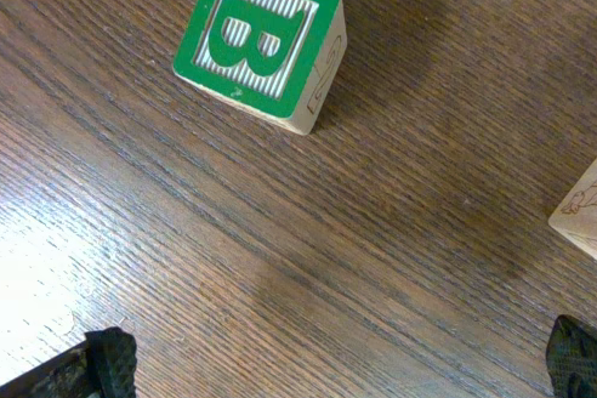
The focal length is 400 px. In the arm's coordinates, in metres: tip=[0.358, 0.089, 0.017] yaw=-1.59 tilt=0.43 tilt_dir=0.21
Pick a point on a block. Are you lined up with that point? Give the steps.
Block: pixel (265, 39)
Spot straight below the gripper: (336, 313)
Gap right in the picture ≈ -0.014 m
Gap up in the picture ≈ 0.073 m
Picture right, in the arm's axes = (cos(yaw), sin(yaw)) = (cos(-1.59), sin(-1.59)) = (-0.019, -1.000)
Picture up, in the arm's axes = (-sin(yaw), cos(yaw)) = (1.000, -0.019)
Move = gap right × picture right + gap up × picture up = -0.014 × (-0.019, -1.000) + 0.073 × (1.000, -0.019) = (0.073, 0.013) m
New position = tip + move = (0.358, 0.089) + (0.073, 0.013) = (0.431, 0.102) m
Length of the move = √(0.073² + 0.013²) = 0.074 m
Lined up (within 0.02 m)? 0.074 ≥ 0.02, so no
